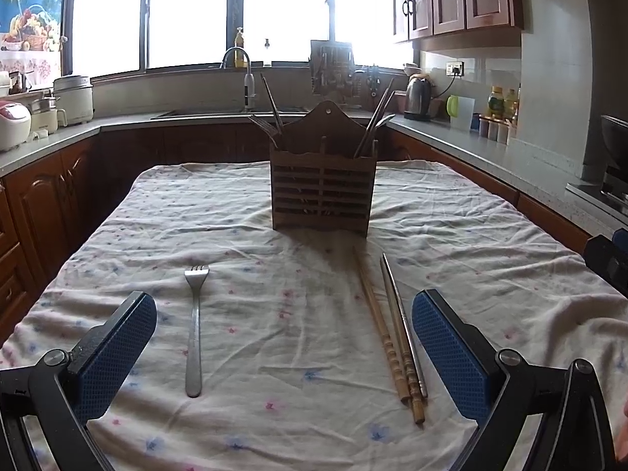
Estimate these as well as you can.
**Find the distance between the slatted wooden utensil holder at 320,187 and the camera.**
43 centimetres

**Would the slatted wooden utensil holder at 320,187 go between two walls 8.6 centimetres apart?**
no

**What's the range from the camera to the metal fork at 196,273?**
33 centimetres

